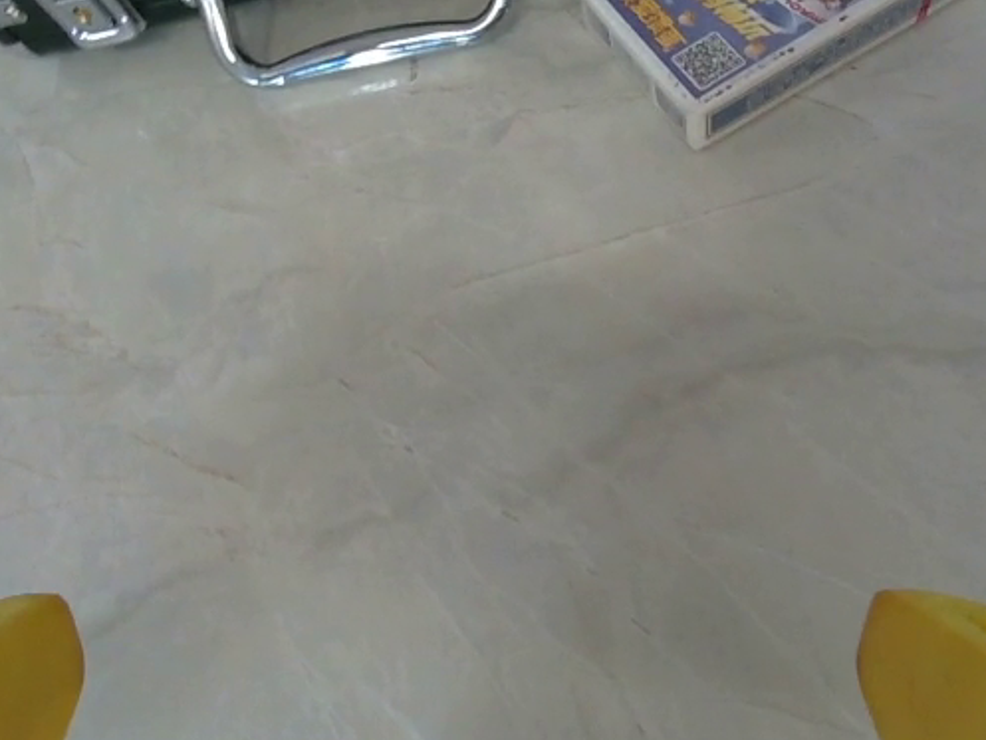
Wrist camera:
**How far does the camera sit from the chrome handle located at 364,14?**
0.269 m

**Check the wrist cam and decide if the hand goes up or down to aim at the chrome handle located at 364,14.**
Up

**What's the left-right separation from the fingertips to the chrome handle located at 364,14?**
Left: 0.034 m

